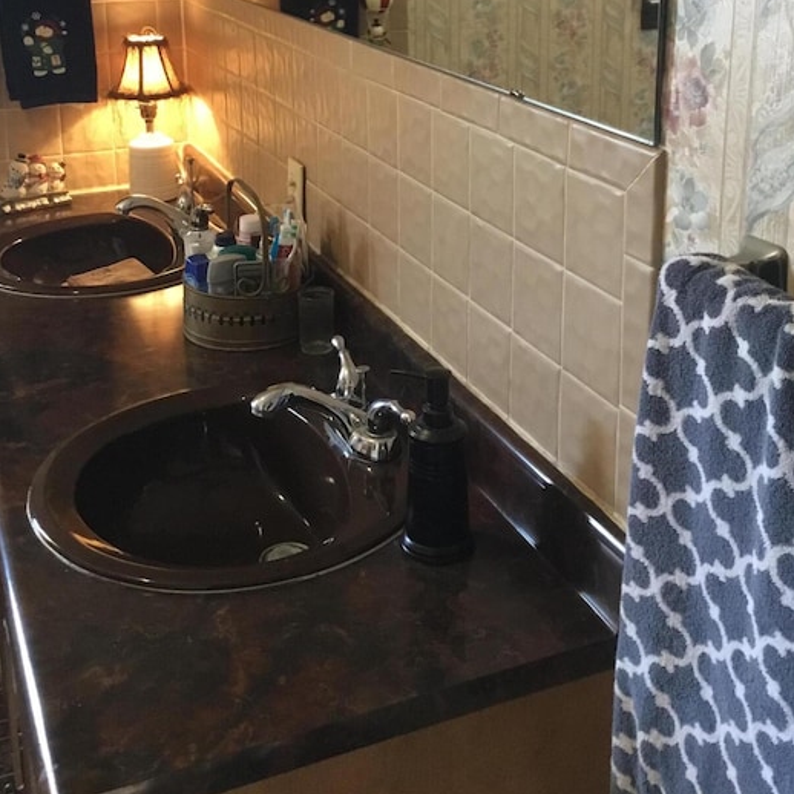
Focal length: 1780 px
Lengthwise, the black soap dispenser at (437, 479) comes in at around twenty centimetres.
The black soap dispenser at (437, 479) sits one hundred eighty-six centimetres from the camera.
